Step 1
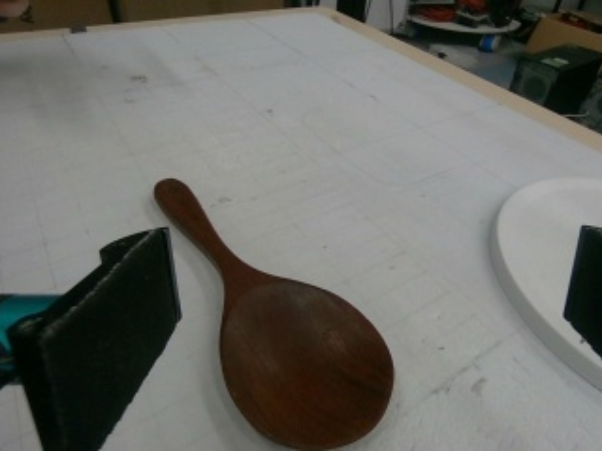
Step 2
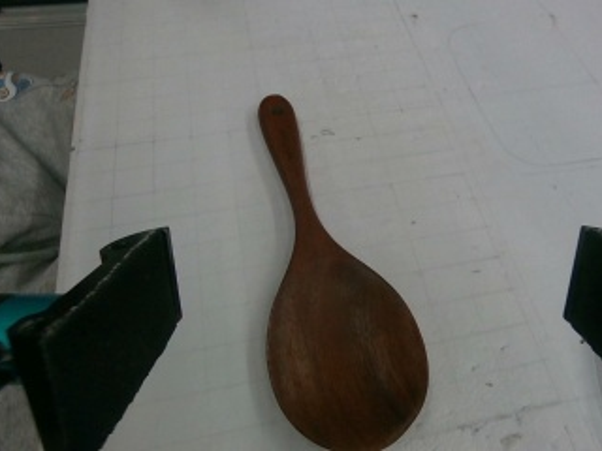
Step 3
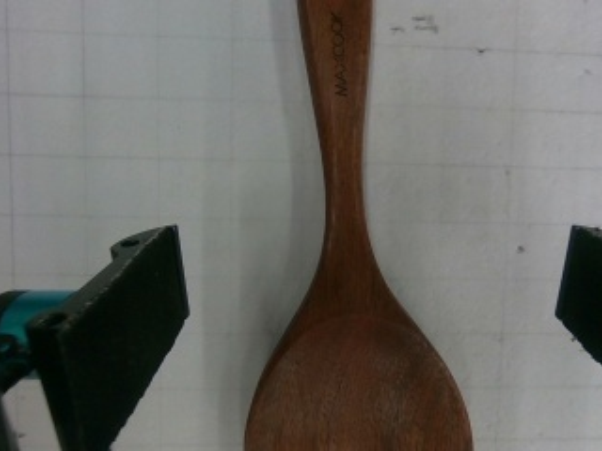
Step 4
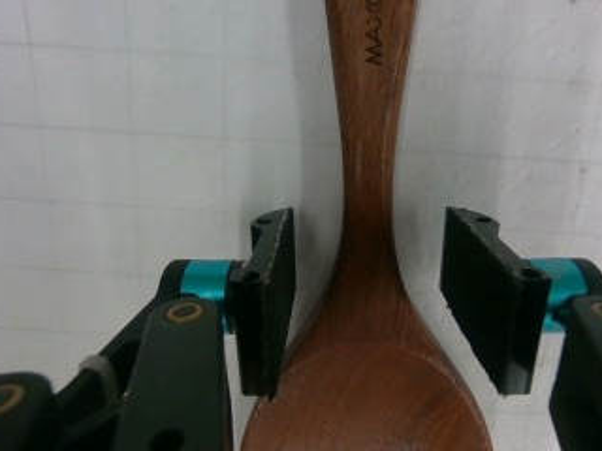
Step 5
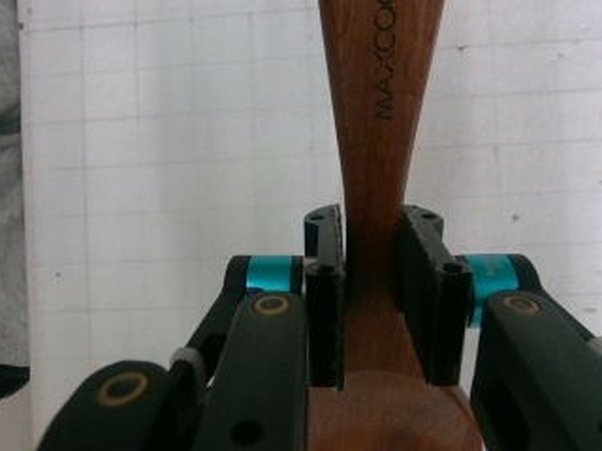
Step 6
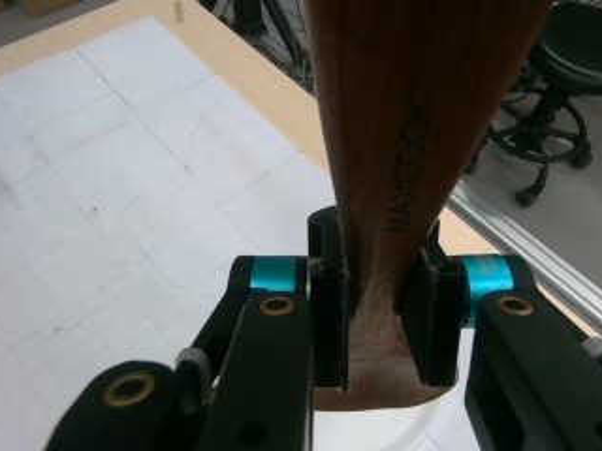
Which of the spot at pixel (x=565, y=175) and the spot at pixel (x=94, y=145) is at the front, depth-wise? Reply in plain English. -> It looks like the spot at pixel (x=94, y=145) is nearer.
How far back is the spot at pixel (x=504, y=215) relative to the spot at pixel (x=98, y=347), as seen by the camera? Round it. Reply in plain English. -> About 71cm.
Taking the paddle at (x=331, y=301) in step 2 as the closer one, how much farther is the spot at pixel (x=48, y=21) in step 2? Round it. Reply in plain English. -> 106cm more distance.
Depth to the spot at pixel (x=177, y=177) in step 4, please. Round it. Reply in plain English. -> 11cm, roughly.
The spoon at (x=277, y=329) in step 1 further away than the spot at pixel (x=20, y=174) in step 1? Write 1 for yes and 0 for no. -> 0
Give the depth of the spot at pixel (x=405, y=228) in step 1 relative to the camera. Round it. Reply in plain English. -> I'd say 28cm.
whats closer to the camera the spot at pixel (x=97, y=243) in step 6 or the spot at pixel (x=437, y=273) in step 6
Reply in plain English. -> The spot at pixel (x=437, y=273) in step 6 is closest.
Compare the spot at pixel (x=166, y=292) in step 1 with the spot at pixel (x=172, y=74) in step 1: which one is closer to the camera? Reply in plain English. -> The spot at pixel (x=166, y=292) in step 1 is in front.
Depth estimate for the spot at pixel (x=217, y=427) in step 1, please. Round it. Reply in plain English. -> Somewhere near 18cm.
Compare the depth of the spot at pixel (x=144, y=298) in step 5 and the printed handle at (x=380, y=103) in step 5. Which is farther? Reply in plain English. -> the spot at pixel (x=144, y=298) in step 5
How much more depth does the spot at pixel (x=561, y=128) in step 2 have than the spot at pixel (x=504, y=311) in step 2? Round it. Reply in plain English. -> The spot at pixel (x=561, y=128) in step 2 is 6cm farther back.
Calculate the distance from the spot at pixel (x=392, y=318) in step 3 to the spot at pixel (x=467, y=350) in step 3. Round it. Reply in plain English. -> I'd say 3cm.
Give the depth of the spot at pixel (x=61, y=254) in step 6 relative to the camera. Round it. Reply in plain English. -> Depth: 47cm.
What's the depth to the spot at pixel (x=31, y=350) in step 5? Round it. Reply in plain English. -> That's 18cm.
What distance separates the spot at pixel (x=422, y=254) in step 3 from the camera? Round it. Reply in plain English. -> It's roughly 14cm from the lens.
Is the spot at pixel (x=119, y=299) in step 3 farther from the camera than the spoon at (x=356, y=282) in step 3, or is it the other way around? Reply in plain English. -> I think the spoon at (x=356, y=282) in step 3.
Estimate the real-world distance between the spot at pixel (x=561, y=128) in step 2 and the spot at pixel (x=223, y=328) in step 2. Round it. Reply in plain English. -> I'd say 26cm.
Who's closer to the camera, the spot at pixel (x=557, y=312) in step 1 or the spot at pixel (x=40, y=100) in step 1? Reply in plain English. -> Closer: the spot at pixel (x=557, y=312) in step 1
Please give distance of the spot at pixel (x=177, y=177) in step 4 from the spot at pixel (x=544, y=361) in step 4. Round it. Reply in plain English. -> roughly 10cm
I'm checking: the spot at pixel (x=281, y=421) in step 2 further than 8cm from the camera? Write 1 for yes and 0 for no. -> 1
